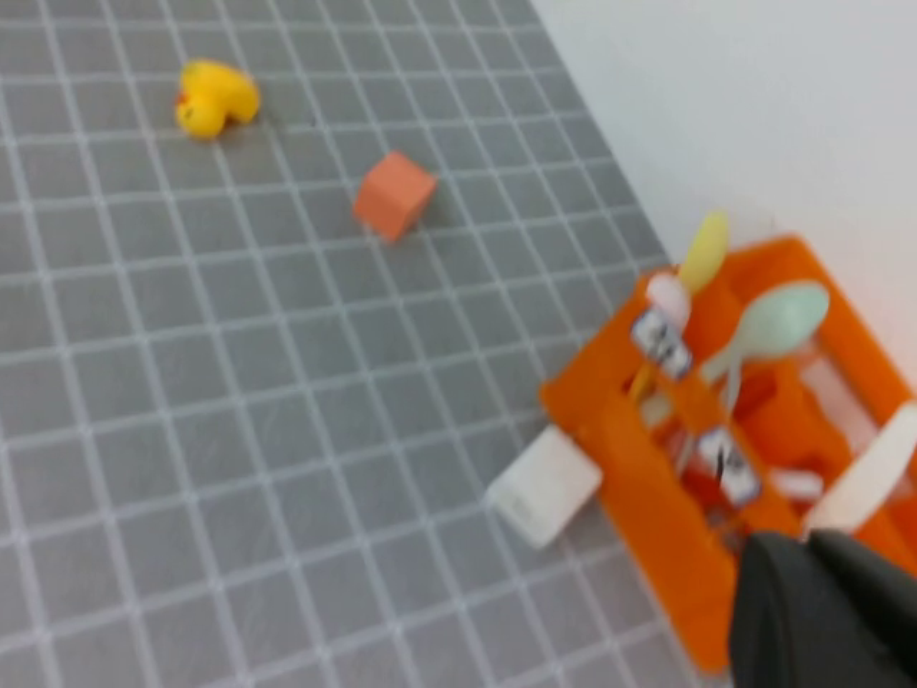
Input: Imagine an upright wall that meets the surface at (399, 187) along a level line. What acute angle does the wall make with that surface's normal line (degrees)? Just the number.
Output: 3
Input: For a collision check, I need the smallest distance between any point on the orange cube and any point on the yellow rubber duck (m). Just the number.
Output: 0.088
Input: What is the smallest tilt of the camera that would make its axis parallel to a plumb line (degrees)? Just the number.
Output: 37
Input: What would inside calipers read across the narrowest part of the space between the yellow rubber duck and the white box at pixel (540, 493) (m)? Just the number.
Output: 0.283
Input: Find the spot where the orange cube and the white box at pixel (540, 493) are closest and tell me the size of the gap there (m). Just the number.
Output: 0.160
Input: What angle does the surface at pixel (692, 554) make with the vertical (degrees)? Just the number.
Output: 1
